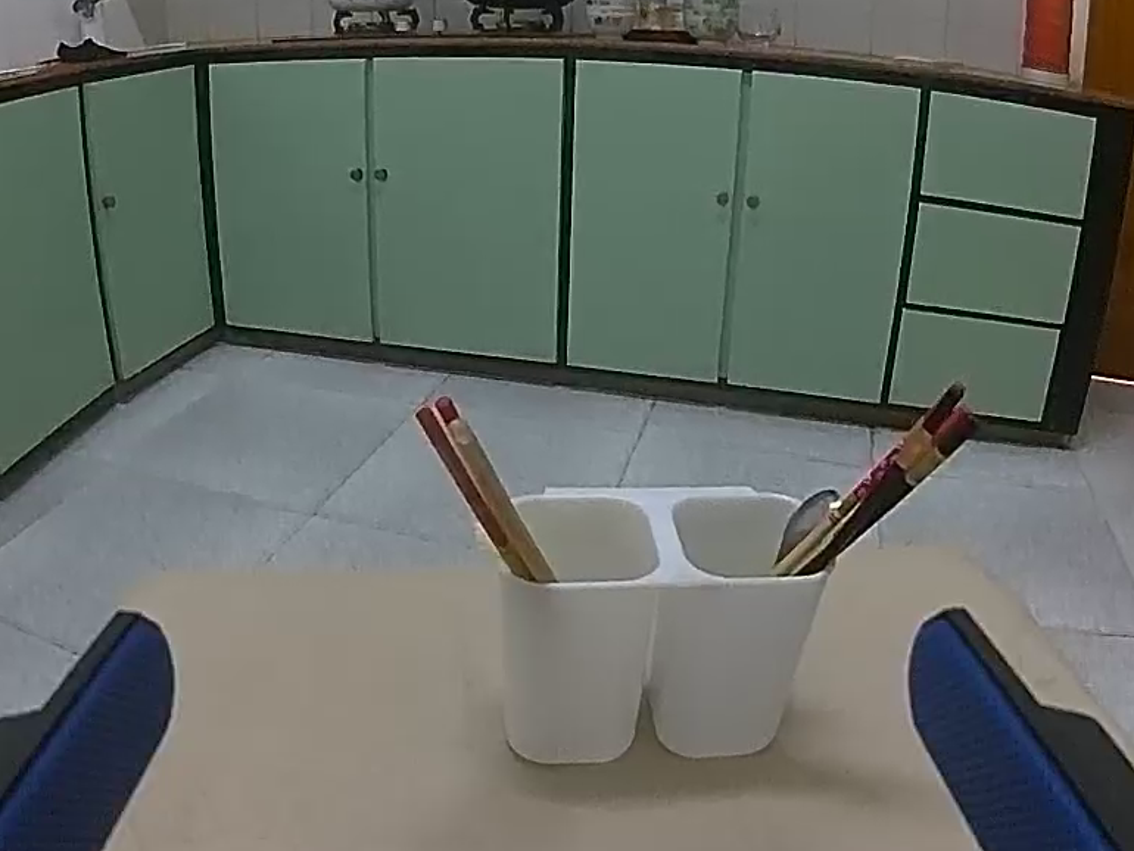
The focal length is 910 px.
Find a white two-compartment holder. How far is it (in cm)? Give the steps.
Position in the image: (663, 595)
Edge pixels: (502, 627), (811, 622)
Size in pixels = √((811 − 502)² + (627 − 622)²) = 309 px
Physical size ≈ 14.1 cm
Distance = focal length × physical size ÷ size in pixels = 910 × 14.1 ÷ 309 = 41.5 cm
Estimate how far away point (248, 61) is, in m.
2.033
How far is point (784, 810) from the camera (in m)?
0.394
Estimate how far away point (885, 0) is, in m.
2.068
